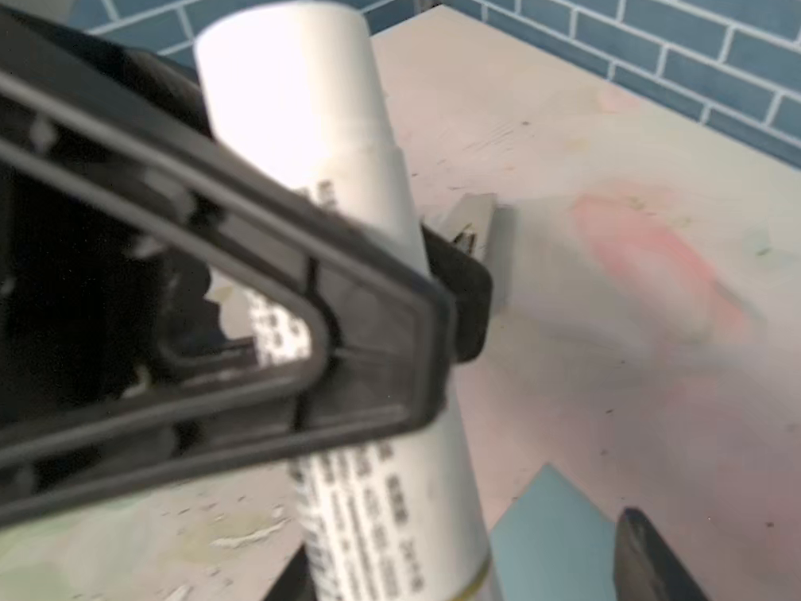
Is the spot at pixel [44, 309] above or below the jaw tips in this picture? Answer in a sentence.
In the picture, the spot at pixel [44, 309] is above the jaw tips.
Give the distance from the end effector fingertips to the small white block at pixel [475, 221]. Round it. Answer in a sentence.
The small white block at pixel [475, 221] sits 14 in from the gripper's fingertips.
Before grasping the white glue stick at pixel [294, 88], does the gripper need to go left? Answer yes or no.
yes
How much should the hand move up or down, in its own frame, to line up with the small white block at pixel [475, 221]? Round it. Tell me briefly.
You'd move 4 in down.
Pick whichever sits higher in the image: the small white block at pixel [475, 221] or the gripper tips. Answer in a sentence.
The small white block at pixel [475, 221] is higher in the image.
